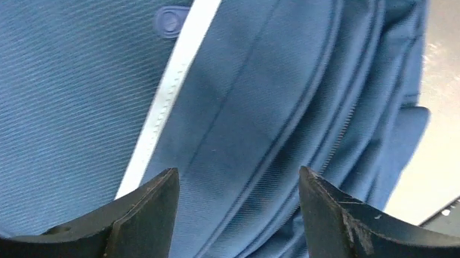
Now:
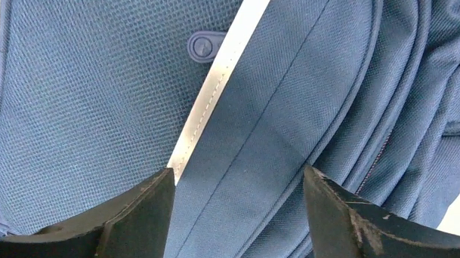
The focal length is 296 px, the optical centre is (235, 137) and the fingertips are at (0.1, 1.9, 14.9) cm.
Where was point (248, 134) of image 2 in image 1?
[213, 118]
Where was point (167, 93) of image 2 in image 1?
[135, 70]
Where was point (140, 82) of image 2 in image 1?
[108, 59]
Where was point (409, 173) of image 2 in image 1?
[371, 143]
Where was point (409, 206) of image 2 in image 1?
[372, 173]
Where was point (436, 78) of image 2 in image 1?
[394, 54]
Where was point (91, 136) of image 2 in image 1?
[60, 118]
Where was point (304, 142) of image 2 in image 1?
[271, 125]
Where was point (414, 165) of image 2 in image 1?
[375, 136]
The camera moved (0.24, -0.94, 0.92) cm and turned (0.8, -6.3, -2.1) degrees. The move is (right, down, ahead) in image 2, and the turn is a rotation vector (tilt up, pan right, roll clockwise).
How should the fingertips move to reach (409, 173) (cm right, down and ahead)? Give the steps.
In image 1: (371, 143)
Lens distortion: small
Corrected for the turn = (371, 143) rotated by (-0.8, 6.3, 2.1) degrees = (412, 154)
Parallax in y = 154 - 173 = -19 px
Pixels from centre = 154 - 137 = 17 px
Depth = (focal length * move down - pixels from centre * move ahead) / parallax = (296 * (-0.94) - 17 * 0.92) / (-19) = (-278.24 - 15.64) / (-19) = -293.88 / (-19) = 15.5 cm
Right of the camera = (x - centre x) * depth / focal length = (409 - 235) * 15.5 / 296 = 9.1 cm
Down from the camera = (y - centre y) * depth / focal length = (173 - 137) * 15.5 / 296 = 1.9 cm
Offset = (right, down, depth) - fingertips = (9.1, 1.9, 15.5) - (0.1, 1.9, 14.9) = (9.0, 0.0, 0.6) cm
Is that point where the fingertips would close? no
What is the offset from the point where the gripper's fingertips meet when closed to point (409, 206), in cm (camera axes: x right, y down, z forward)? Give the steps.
In image 1: (372, 173)
Lens distortion: small
Corrected for the turn = (372, 173) rotated by (-0.8, 6.3, 2.1) degrees = (413, 185)
Parallax in y = 185 - 206 = -21 px
Pixels from centre = 185 - 137 = 48 px
Depth = (focal length * move down - pixels from centre * move ahead) / parallax = (296 * (-0.94) - 48 * 0.92) / (-21) = (-278.24 - 44.16) / (-21) = -322.4 / (-21) = 15.4 cm
Right of the camera = (x - centre x) * depth / focal length = (409 - 235) * 15.4 / 296 = 9.1 cm
Down from the camera = (y - centre y) * depth / focal length = (206 - 137) * 15.4 / 296 = 3.6 cm
Offset = (right, down, depth) - fingertips = (9.1, 3.6, 15.4) - (0.1, 1.9, 14.9) = (9.0, 1.7, 0.5) cm
Is that point where the fingertips would close? no
